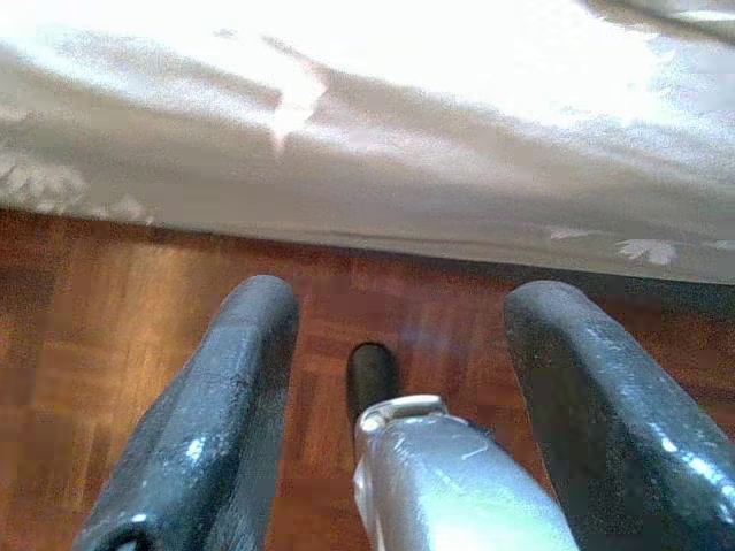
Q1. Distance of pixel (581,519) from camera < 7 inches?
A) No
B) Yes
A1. B)

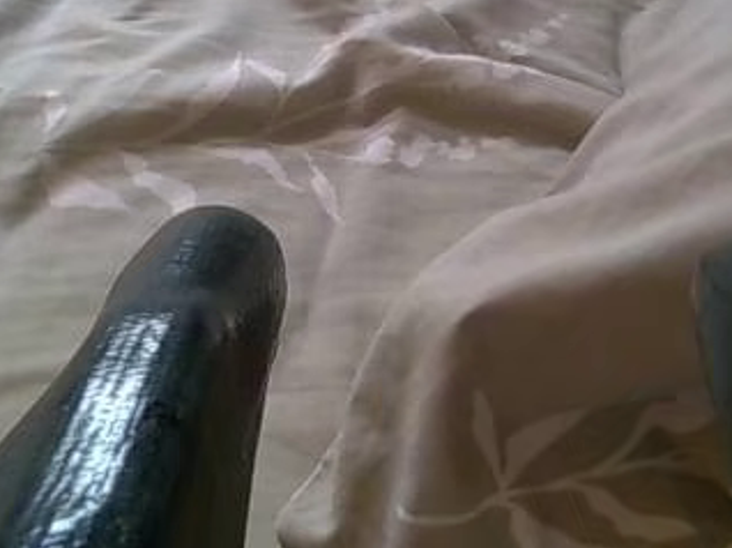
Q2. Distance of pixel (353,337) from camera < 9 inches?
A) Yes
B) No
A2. B)

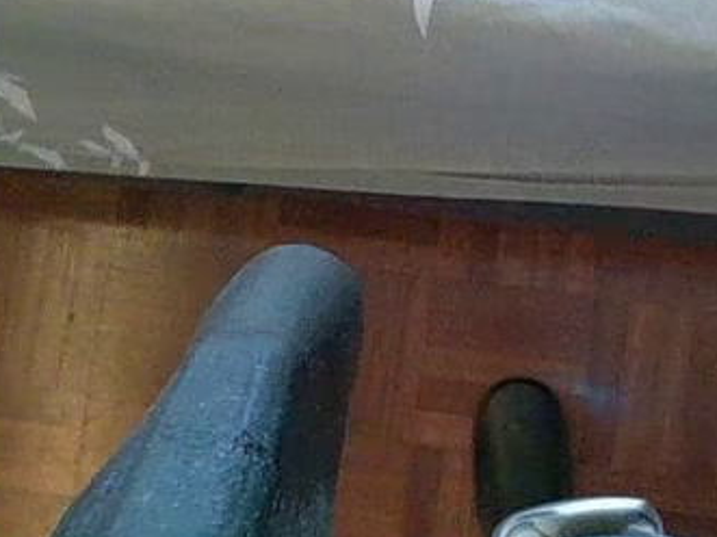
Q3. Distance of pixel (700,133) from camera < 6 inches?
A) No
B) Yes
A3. A)

